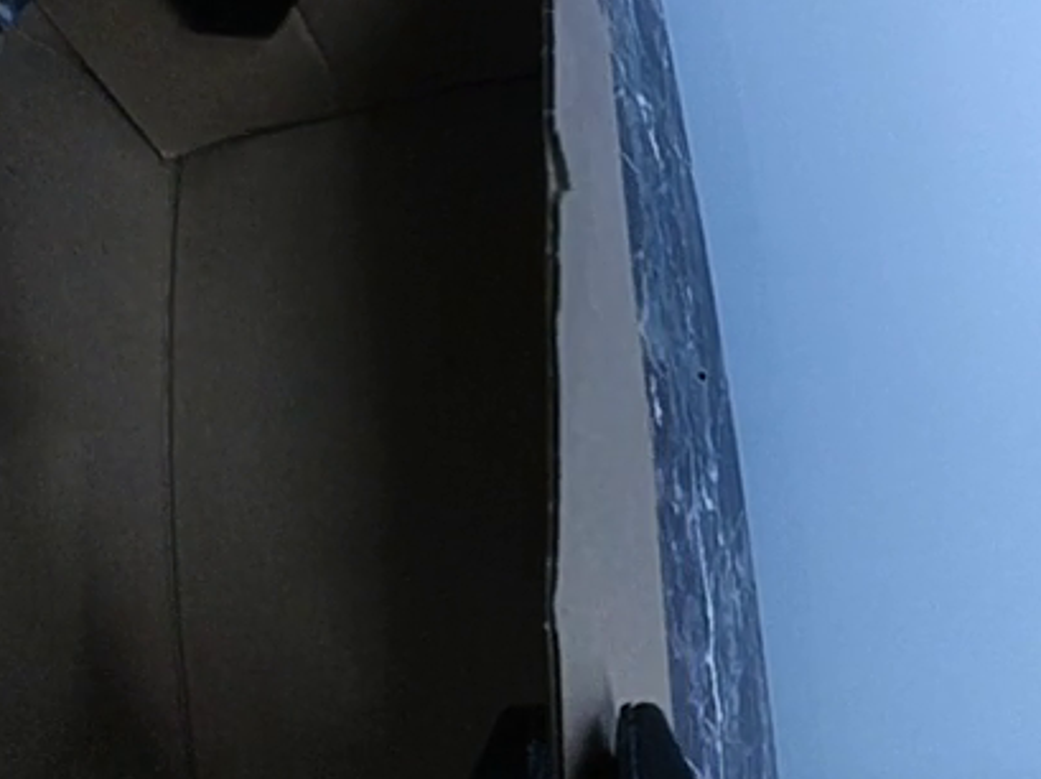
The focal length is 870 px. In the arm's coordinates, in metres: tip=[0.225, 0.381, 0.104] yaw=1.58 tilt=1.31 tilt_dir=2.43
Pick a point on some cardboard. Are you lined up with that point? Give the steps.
Cardboard: at (222, 472)
Spot straight below the gripper: (88, 669)
Gap right in the picture ≈ 0.019 m
Gap up in the picture ≈ 0.039 m
Picture right, in the arm's axes = (cos(yaw), sin(yaw)) = (cos(1.58), sin(1.58)) = (-0.009, 1.000)
Picture up, in the arm's axes = (-sin(yaw), cos(yaw)) = (-1.000, -0.009)
Move = gap right · picture right + gap up · picture up = 0.019 · (-0.009, 1.000) + 0.039 · (-1.000, -0.009) = (-0.039, 0.019) m
Target = tip + move = (0.225, 0.381) + (-0.039, 0.019) = (0.186, 0.400) m
Length of the move = √((-0.039)² + 0.019²) = 0.043 m
Lined up (within 0.02 m)? 0.043 ≥ 0.02, so no
